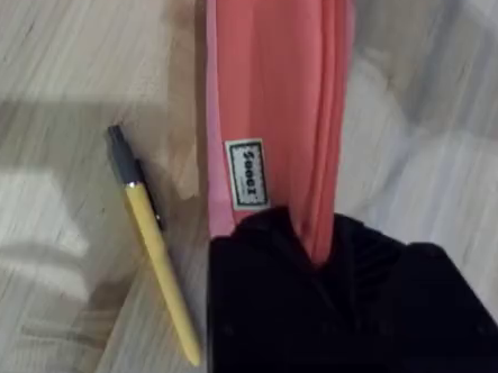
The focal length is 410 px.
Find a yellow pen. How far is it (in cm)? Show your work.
Position in the image: (127, 166)
Endpoints: (113, 126), (195, 366)
Size in the image = √((195 − 113)² + (366 − 126)²) = 254 px
Real size ≈ 14.7 cm
Distance from the camera = focal length × real size / size in the image = 410 × 14.7 / 254 = 23.7 cm
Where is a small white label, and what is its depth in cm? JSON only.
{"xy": [244, 151], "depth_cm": 19.0}
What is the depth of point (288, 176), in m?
0.17
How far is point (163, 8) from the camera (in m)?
0.23
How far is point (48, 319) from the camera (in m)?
0.22
